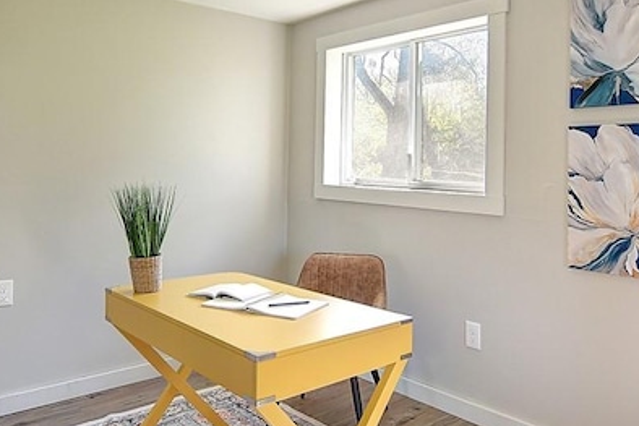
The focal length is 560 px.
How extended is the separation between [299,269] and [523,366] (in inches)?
63.7

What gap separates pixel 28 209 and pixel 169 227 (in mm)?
756

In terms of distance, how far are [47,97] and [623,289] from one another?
2768mm

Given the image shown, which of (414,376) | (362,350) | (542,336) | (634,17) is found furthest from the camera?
(414,376)

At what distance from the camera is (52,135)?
112 inches

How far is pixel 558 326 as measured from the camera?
2440 millimetres

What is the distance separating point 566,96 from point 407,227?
3.50ft

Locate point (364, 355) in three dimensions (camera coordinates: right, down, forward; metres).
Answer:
(0.13, 0.40, 1.65)

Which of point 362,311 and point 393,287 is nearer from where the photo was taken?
point 362,311

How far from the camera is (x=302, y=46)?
12.0ft

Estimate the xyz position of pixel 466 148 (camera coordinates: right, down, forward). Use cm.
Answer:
(75, -34, 287)

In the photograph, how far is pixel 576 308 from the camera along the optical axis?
238 centimetres

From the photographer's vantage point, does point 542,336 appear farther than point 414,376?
No

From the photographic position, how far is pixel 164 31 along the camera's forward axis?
10.4ft

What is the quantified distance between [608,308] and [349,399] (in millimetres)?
1390

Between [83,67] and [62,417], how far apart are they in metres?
1.74

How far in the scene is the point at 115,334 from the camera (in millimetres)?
3156

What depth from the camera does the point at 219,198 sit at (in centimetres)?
350

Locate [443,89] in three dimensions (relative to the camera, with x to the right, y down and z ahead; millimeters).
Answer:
(664, -663, 2974)

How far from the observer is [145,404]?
2937 mm

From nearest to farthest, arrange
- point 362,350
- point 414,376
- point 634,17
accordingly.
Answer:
point 362,350, point 634,17, point 414,376

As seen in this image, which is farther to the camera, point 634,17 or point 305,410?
point 305,410

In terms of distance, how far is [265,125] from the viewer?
3689 mm
